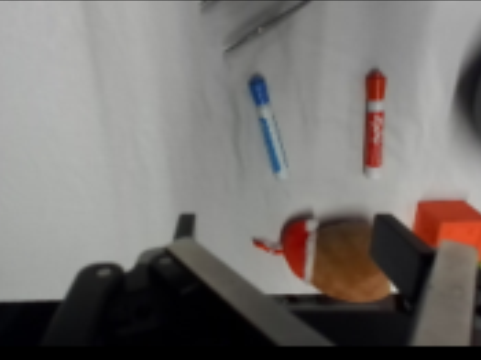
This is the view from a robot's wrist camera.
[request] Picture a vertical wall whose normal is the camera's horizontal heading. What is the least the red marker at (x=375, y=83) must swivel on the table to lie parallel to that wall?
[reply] roughly 84°
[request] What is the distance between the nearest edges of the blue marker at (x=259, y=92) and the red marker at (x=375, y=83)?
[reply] roughly 9 centimetres
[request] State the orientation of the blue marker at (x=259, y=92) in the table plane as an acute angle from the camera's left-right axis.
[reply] roughly 74°
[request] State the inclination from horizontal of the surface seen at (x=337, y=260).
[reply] roughly 47°
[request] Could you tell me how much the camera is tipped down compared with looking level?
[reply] roughly 67°
